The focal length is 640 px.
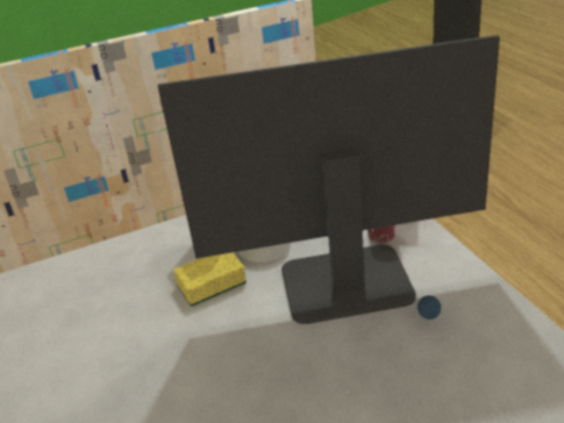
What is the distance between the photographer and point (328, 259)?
1210 mm

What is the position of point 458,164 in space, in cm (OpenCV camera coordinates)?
(29.1, -7.8, 104.9)

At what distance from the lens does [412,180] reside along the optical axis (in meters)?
1.054

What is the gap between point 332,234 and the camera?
1.059 metres

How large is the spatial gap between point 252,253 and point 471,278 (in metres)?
0.406

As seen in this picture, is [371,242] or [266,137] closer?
[266,137]

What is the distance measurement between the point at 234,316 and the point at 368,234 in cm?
31.7

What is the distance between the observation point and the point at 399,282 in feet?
3.728

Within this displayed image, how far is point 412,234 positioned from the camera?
49.76 inches

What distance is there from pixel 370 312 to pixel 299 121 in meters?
0.354

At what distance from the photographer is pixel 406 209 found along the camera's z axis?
1086 mm

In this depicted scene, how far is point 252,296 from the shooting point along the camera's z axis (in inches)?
45.74

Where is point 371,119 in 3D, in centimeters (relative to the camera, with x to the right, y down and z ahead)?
(13.8, -14.2, 98.1)

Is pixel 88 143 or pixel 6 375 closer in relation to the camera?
pixel 6 375

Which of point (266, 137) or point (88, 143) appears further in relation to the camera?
point (88, 143)

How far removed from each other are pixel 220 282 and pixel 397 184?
363 mm

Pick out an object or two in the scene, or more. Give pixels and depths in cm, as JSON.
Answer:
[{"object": "sponge", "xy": [209, 277], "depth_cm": 115.6}, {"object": "monitor", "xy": [335, 162], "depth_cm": 98.3}, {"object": "ball", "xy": [429, 307], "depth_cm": 104.6}]

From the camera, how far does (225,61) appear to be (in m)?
1.537
